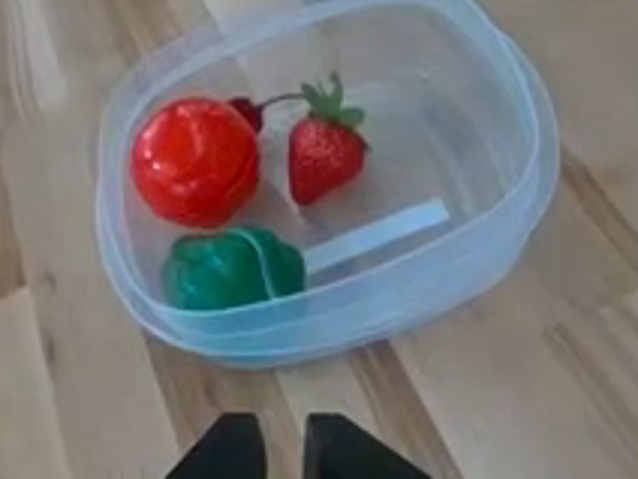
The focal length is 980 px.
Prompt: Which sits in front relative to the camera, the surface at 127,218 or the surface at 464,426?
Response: surface at 464,426

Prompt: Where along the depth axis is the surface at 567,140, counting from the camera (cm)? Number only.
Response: 40.2

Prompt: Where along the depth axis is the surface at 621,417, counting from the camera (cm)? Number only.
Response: 32.2

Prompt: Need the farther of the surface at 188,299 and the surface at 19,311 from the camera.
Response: surface at 19,311

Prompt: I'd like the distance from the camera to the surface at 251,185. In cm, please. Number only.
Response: 41.0

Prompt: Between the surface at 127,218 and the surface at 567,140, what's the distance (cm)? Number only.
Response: 19.0

